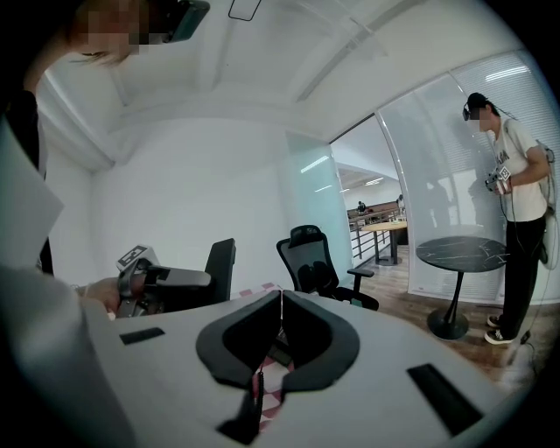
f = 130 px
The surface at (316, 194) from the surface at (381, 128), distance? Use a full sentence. Between the surface at (316, 194) and the surface at (381, 128), the distance is 1.23 metres.
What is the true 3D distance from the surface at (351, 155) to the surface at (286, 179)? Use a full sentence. A straight line from the surface at (351, 155) to the surface at (286, 179) would be 1.57 metres long.
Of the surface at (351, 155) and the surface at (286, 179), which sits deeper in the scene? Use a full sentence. For the surface at (351, 155) versus the surface at (286, 179), the deeper object is the surface at (351, 155).
